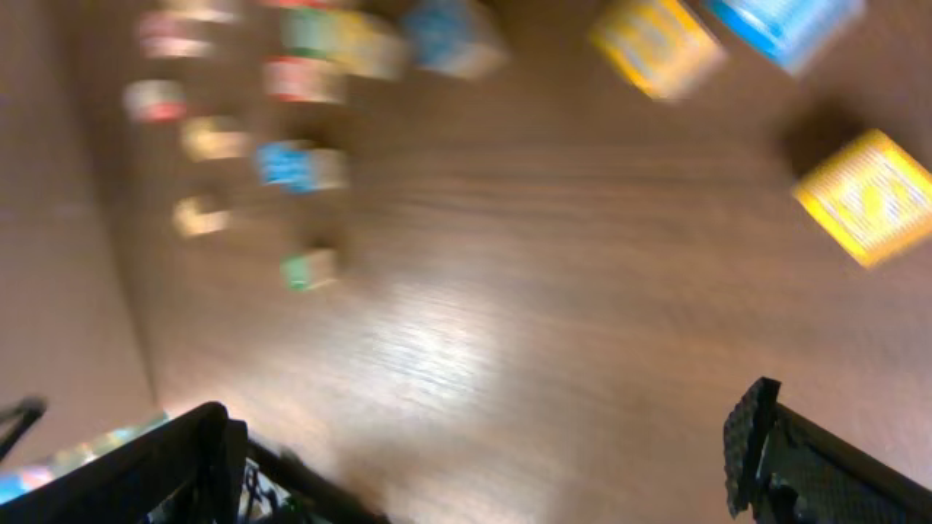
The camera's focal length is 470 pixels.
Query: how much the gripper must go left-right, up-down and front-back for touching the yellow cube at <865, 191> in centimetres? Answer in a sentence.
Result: The three-part move needed to put the fingertips on the yellow cube at <865, 191> is 13.6 centimeters right, 2.7 centimeters up and 8.3 centimeters forward.
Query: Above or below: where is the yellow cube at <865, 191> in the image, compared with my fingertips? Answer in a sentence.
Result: The yellow cube at <865, 191> appears above the fingertips in the image.
